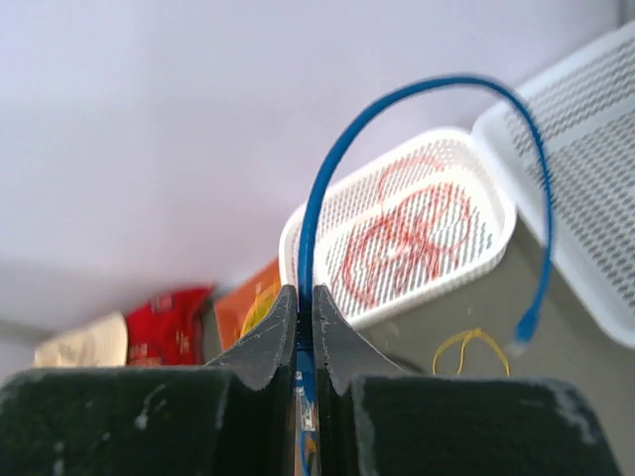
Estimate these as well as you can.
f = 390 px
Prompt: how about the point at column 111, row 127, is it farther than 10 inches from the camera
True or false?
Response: True

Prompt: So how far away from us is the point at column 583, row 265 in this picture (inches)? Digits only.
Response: 18.6

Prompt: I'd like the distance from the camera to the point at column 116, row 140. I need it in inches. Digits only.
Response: 21.0

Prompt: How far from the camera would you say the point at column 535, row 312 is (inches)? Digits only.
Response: 19.1

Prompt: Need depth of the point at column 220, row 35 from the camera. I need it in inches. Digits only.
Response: 17.7

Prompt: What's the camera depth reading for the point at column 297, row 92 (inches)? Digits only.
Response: 20.6

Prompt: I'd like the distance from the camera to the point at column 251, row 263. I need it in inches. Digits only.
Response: 31.9

